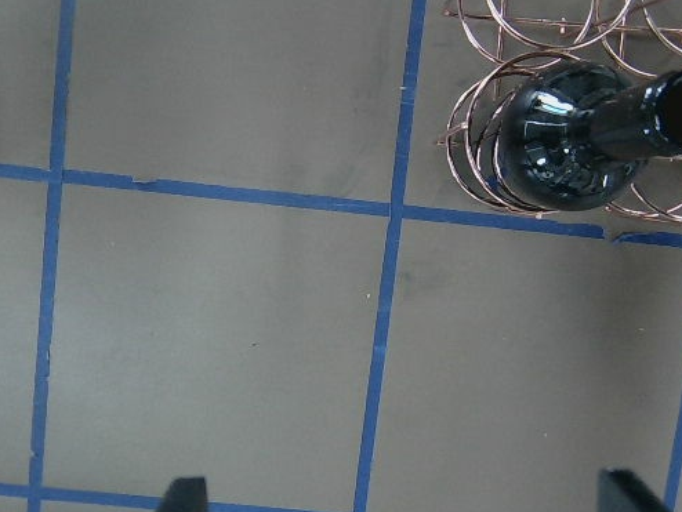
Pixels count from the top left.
Input: What distance separates the point at (216, 391) from the camera, in millimeters?
Output: Approximately 478mm
Input: From this vantage point, how far off is the point at (158, 11), in millimeters?
Output: Approximately 445mm
Input: Is the point at (153, 224) at less than 680mm from the camera?
Output: Yes
